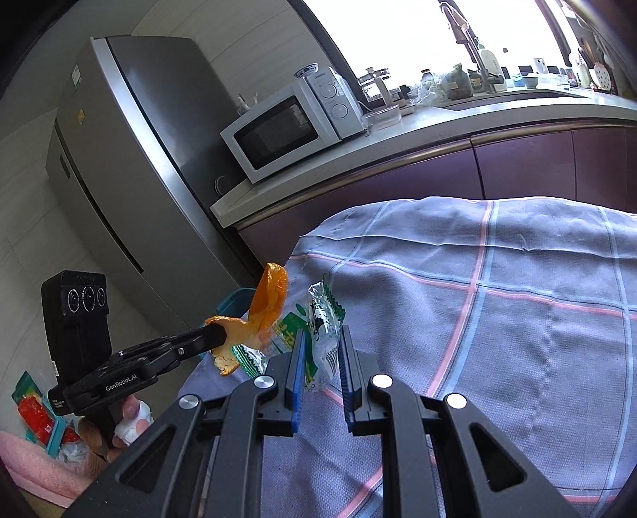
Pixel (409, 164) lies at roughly 49.8 centimeters from the camera.
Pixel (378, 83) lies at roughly 67.9 centimeters from the camera.
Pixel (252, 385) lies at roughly 7.4 centimeters from the camera.
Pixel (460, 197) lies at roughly 51.1 centimeters from the camera.
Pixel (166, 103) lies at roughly 57.0 centimeters from the camera.
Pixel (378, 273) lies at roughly 26.2 centimeters from the camera.
